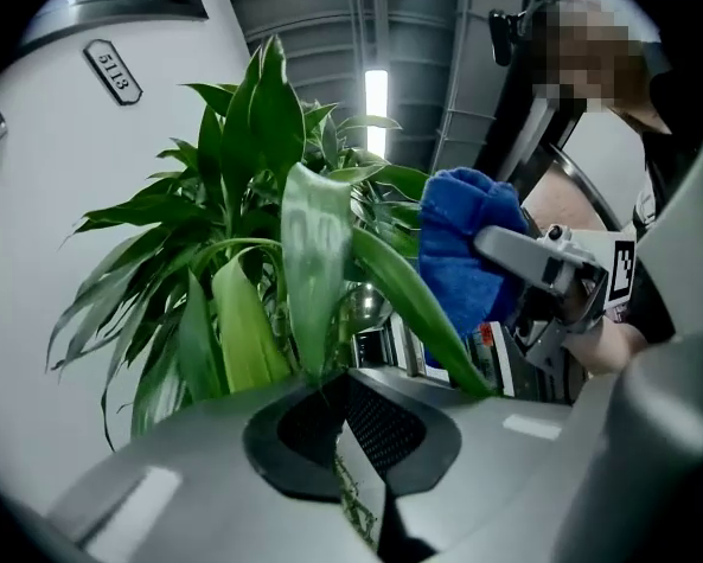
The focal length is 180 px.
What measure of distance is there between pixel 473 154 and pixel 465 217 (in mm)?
2487

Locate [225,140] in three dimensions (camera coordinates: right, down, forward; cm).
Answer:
(-15.0, -17.3, 15.4)

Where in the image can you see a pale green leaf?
(314, 268)

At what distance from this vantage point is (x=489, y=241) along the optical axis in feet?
0.36

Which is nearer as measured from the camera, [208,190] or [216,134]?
[216,134]

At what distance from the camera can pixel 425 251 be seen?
14.0cm

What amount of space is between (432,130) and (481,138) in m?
0.59

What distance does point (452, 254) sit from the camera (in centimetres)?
12.9

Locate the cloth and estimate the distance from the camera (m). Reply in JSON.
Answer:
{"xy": [462, 256], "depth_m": 0.126}

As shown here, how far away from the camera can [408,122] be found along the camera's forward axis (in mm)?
1603

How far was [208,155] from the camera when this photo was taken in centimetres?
19.6

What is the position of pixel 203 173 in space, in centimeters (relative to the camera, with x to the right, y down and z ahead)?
(-24.1, -17.9, 21.3)

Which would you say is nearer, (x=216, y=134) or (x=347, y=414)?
(x=347, y=414)

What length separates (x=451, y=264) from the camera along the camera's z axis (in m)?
0.13

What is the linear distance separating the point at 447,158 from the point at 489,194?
7.622 ft

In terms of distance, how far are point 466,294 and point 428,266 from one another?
37 millimetres

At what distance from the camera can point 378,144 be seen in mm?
1607

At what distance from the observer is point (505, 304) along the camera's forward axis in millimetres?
122

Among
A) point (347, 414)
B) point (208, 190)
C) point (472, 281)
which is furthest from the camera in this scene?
point (208, 190)
